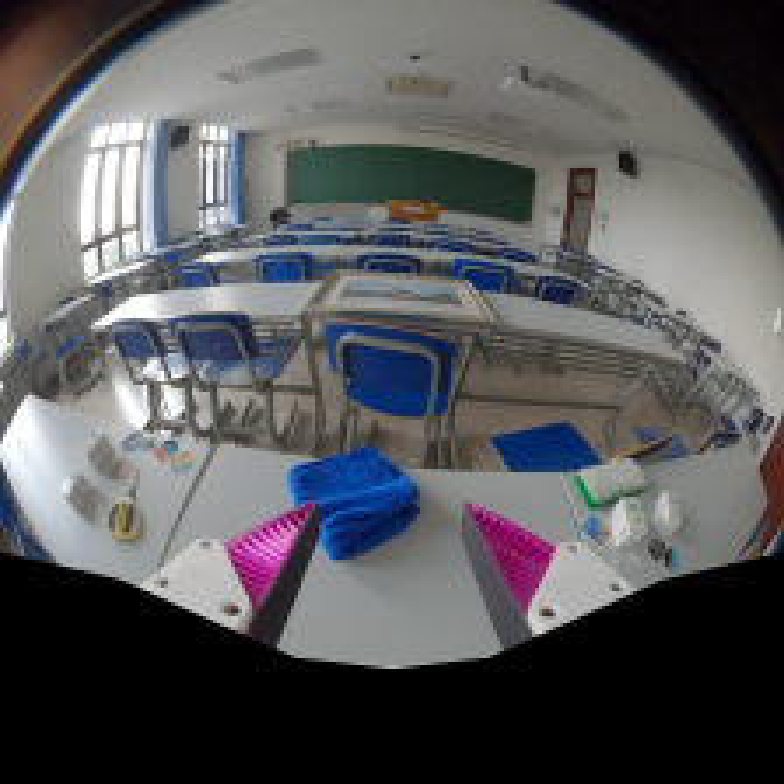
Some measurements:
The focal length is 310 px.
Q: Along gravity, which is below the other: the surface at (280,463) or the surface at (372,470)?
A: The surface at (280,463).
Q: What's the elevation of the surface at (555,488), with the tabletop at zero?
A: 0.0cm.
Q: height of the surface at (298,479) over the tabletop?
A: 3.5cm.
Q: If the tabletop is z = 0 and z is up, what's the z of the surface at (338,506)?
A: 3.7cm.
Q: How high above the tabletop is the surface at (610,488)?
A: 3.4cm.
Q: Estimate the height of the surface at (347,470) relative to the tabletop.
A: 2.3cm.
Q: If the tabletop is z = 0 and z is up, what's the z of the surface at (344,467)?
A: 2.3cm.
